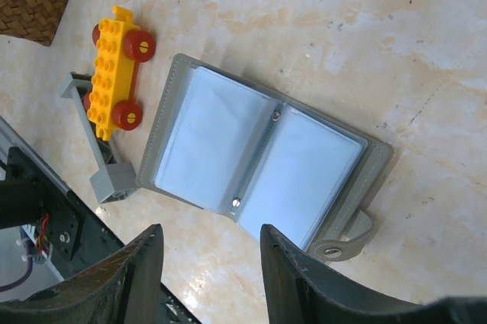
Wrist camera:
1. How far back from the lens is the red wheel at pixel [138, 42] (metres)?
0.285 metres.
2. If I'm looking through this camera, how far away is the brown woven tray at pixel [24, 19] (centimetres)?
35.2 centimetres.
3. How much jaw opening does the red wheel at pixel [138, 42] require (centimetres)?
2.8 centimetres.
